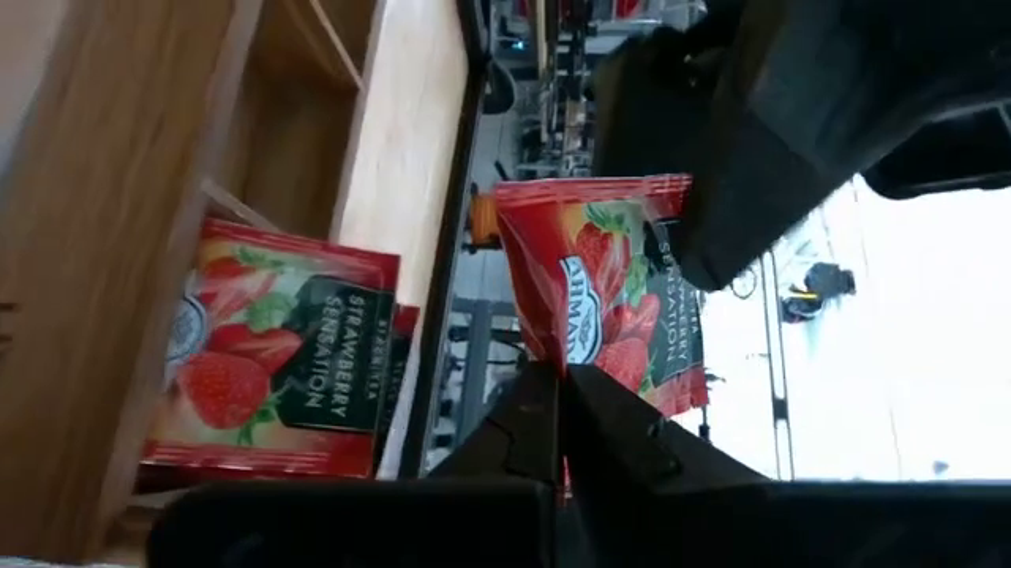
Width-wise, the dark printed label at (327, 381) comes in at 25 mm.
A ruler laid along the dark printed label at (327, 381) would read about 43 mm.
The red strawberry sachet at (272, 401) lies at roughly 139 mm from the camera.
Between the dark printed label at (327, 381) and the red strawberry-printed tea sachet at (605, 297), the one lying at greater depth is the dark printed label.
